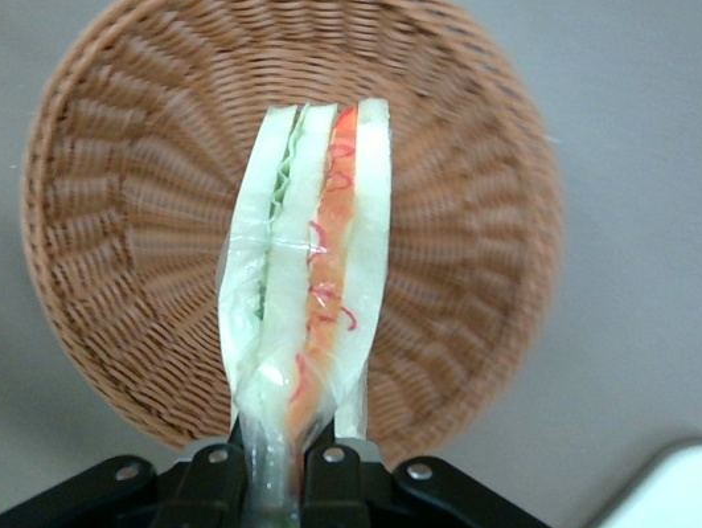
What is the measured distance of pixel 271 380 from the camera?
13.3 centimetres

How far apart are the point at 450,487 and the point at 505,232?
19.5 centimetres

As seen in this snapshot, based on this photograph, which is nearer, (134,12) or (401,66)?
(134,12)

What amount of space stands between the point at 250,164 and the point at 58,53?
221mm

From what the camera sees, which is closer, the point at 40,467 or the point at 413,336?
the point at 413,336

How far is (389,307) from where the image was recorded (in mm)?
320

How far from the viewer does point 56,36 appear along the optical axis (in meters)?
0.304

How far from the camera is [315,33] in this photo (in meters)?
0.279

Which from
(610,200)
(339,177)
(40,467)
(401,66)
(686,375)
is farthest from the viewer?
(40,467)

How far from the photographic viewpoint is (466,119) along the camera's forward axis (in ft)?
0.903

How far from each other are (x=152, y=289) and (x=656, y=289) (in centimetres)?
31.8

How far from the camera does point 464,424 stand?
29.0 cm

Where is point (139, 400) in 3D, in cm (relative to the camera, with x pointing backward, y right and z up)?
(-31.1, -13.0, -8.4)

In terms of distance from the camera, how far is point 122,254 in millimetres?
323

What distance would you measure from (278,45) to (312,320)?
20.3 centimetres

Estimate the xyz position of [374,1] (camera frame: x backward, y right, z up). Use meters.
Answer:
(-0.244, 0.011, 0.126)

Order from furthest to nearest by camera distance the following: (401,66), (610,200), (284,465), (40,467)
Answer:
(40,467)
(610,200)
(401,66)
(284,465)

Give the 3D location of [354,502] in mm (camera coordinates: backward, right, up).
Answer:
(-96, 1, -44)

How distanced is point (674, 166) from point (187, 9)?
28.7cm

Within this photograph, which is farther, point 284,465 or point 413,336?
point 413,336

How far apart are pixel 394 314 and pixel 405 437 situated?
7.2 cm

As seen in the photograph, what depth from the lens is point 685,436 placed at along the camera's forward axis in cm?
34.9

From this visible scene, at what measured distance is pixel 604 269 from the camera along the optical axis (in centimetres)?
32.3
